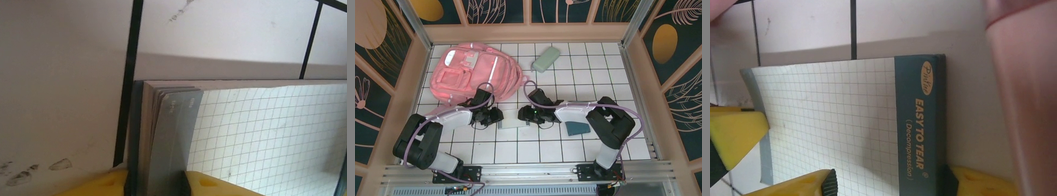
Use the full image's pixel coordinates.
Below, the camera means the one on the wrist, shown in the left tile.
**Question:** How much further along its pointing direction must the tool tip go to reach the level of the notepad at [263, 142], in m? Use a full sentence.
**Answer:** The gripper's remaining advance to be level with the notepad at [263, 142] is 0.024 m.

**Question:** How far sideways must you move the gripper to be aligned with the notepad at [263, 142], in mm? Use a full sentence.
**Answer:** Centering the tool tip on the notepad at [263, 142] calls for a sideways translation of 52 mm to the right.

